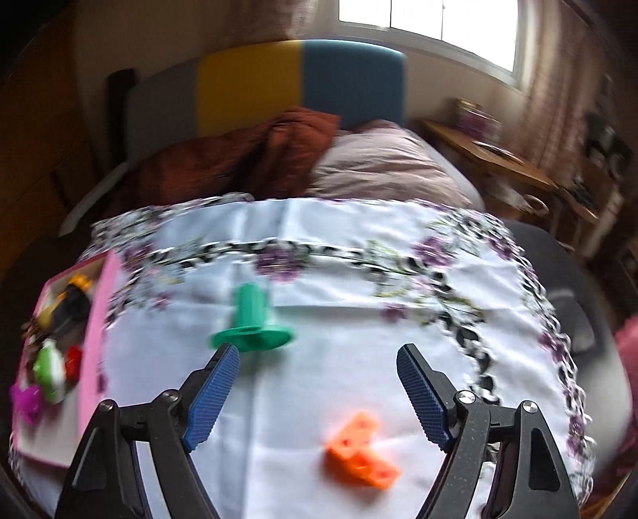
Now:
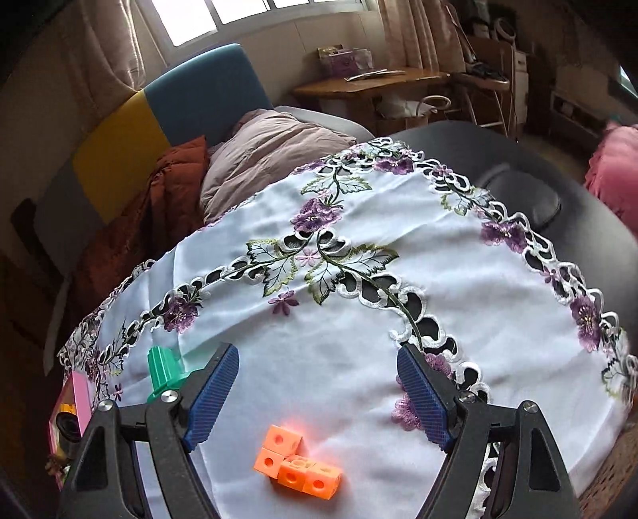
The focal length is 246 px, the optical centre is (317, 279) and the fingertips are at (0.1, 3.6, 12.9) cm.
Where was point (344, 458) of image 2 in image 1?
[401, 459]
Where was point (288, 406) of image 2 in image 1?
[370, 397]
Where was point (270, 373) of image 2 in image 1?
[361, 362]
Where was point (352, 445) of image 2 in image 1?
[411, 450]
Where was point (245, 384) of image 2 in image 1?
[329, 361]
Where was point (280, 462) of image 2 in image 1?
[358, 446]
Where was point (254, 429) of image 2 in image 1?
[329, 407]
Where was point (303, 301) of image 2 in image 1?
[410, 318]
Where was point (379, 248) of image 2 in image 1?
[475, 308]
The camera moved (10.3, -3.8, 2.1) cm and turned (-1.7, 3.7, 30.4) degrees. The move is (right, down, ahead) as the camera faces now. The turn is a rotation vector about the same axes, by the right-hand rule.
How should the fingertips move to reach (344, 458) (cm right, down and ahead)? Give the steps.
Same point in image 1: (401, 459)
Lens distortion: too large to triangulate
Depth by eye: about 14.3 cm
Right of the camera: about 2.0 cm
Down from the camera: about 13.0 cm
From the fingertips = (right, down, depth) - fingertips = (2.0, 13.0, 14.3) - (0.1, 3.6, 12.9) = (1.9, 9.4, 1.4) cm
If I closed now, would that point be between the fingertips? no
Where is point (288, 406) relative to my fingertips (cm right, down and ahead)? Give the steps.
Same point in image 1: (370, 397)
Lens distortion: too large to triangulate
Depth by eye: about 18.0 cm
Right of the camera: about -2.4 cm
Down from the camera: about 10.3 cm
From the fingertips = (right, down, depth) - fingertips = (-2.4, 10.3, 18.0) - (0.1, 3.6, 12.9) = (-2.5, 6.7, 5.1) cm
If I closed now, would that point be between the fingertips? no
